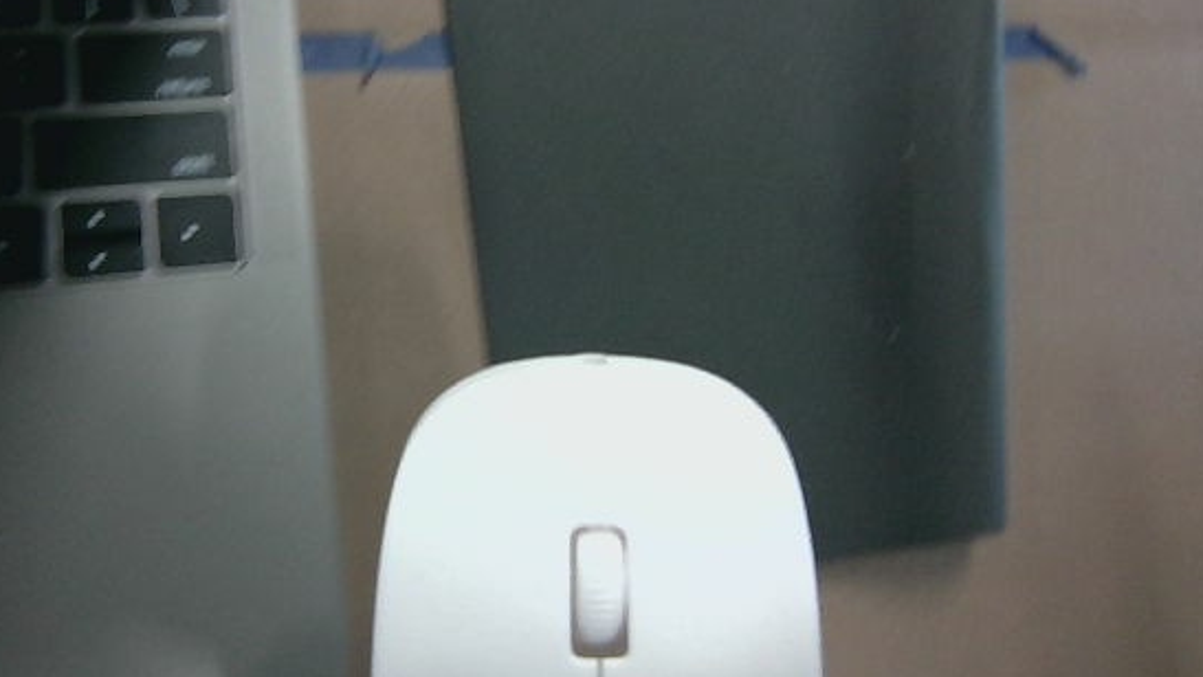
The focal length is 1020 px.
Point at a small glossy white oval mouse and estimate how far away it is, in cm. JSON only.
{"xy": [597, 607], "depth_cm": 12.8}
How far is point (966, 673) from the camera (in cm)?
23.7
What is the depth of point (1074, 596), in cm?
24.6
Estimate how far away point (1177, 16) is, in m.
0.29
